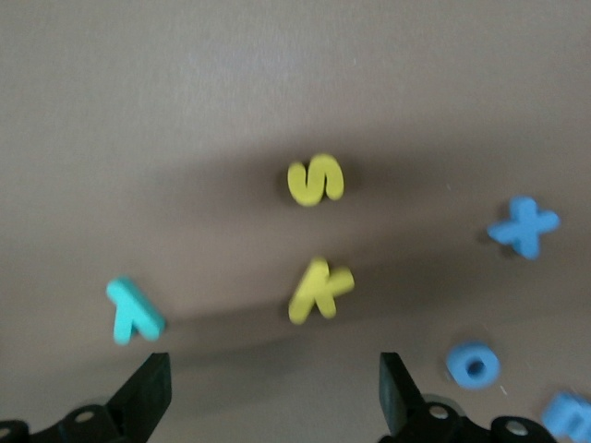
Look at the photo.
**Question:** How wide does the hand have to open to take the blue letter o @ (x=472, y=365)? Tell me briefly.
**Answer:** The blue letter o @ (x=472, y=365) has a width of 2.5 centimeters.

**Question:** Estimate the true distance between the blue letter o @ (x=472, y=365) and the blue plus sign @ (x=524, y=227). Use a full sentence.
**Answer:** The vector from the blue letter o @ (x=472, y=365) to the blue plus sign @ (x=524, y=227) has a length of 8.1 centimeters.

